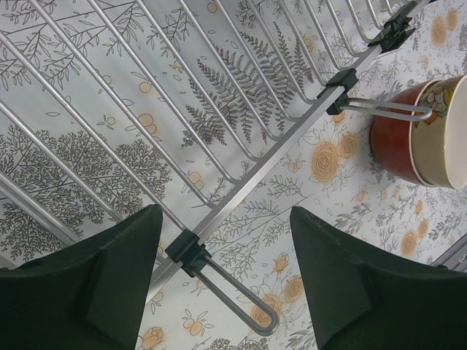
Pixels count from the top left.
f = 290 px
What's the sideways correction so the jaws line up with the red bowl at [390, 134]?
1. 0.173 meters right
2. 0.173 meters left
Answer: 1
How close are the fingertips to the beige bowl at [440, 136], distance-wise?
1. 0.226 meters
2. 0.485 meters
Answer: 1
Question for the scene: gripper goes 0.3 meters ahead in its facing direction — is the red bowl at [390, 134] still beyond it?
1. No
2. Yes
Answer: 1
